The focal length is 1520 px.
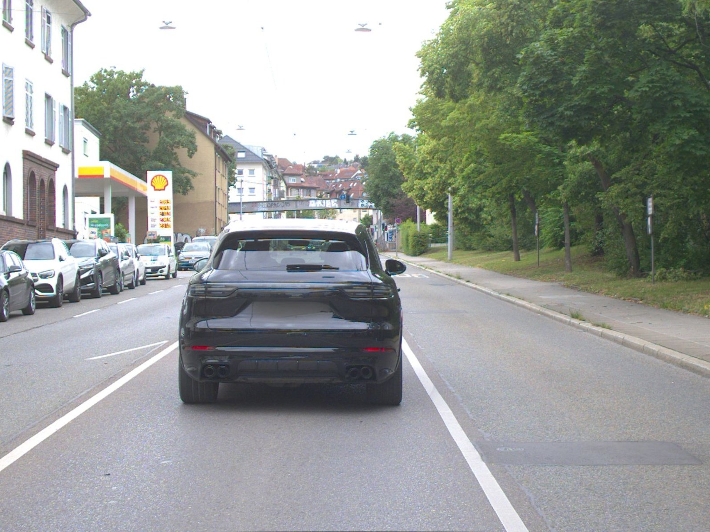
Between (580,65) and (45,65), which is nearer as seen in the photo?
(580,65)

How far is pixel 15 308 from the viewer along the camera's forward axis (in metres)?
29.6

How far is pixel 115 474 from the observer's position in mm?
9802

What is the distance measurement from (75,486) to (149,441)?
2.10 meters

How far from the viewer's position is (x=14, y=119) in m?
48.6

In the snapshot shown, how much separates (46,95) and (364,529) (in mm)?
47669

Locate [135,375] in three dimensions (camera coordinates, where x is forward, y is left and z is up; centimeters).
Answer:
(1638, 237, -117)

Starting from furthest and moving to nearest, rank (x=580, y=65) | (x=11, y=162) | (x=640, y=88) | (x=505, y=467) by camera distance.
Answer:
1. (x=11, y=162)
2. (x=580, y=65)
3. (x=640, y=88)
4. (x=505, y=467)

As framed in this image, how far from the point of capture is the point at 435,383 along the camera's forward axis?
15.8 m

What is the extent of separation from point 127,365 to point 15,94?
32.9 m

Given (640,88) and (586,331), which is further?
(640,88)

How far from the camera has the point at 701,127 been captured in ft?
88.7

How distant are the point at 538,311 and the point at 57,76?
30.3 m

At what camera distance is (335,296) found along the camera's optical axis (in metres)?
12.4

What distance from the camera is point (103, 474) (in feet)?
32.0

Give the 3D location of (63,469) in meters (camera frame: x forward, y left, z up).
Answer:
(10.07, 1.94, -1.34)

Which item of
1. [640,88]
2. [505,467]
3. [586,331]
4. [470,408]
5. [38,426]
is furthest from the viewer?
[640,88]

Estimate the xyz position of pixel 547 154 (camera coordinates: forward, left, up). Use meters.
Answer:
(53.39, -6.77, 3.89)

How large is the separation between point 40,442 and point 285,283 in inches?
95.2

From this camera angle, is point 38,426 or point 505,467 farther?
point 38,426

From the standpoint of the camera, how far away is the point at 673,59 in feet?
100

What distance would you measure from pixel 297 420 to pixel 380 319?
1.10 metres

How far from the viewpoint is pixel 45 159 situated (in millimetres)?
53204
